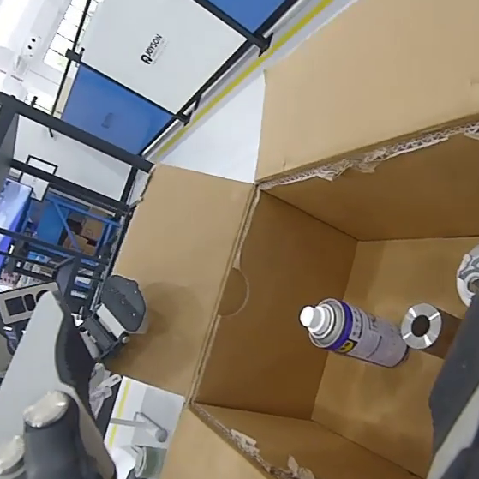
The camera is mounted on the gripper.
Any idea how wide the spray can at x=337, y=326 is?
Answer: About 4 cm
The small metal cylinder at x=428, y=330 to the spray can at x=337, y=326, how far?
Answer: About 7 cm
